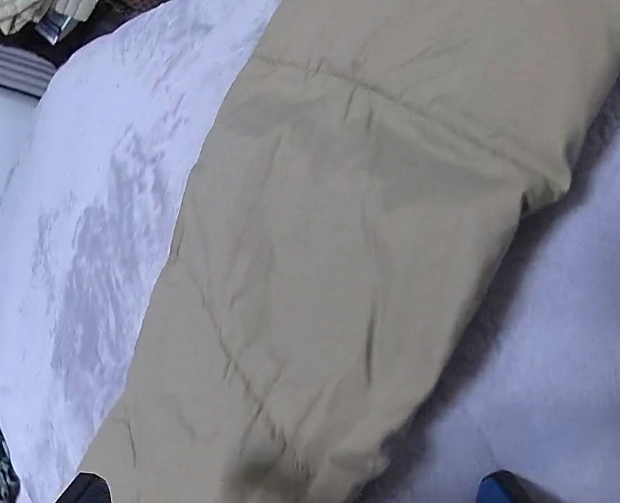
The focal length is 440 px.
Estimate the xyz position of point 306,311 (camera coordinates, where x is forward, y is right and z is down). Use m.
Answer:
(0.130, -0.001, 0.018)

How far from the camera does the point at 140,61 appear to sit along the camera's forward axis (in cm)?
32.3

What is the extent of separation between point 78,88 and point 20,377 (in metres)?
0.43

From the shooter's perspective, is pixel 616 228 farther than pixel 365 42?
No

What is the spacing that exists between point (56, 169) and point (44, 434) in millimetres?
405

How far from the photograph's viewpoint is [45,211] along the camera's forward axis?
60.1 cm

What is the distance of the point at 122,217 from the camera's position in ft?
0.93

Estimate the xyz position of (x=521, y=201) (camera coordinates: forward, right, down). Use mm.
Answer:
(89, 47, -13)

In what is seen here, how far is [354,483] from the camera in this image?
107 millimetres

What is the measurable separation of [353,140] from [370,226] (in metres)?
0.03

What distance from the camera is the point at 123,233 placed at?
0.911ft

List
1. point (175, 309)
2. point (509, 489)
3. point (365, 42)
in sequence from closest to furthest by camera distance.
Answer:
1. point (509, 489)
2. point (365, 42)
3. point (175, 309)

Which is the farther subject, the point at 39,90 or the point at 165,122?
the point at 39,90

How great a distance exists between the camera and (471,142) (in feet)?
0.33

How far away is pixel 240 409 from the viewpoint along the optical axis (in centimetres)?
14.0

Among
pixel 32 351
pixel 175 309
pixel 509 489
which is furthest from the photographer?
pixel 32 351

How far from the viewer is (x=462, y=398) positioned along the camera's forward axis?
4.02 inches

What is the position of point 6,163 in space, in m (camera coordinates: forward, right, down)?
(1.449, -1.208, -0.435)

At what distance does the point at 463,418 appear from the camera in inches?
3.94

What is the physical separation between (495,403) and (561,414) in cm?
1.8

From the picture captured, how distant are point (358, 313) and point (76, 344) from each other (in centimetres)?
31.0

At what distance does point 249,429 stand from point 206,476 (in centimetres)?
3.3

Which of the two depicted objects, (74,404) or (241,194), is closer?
(241,194)
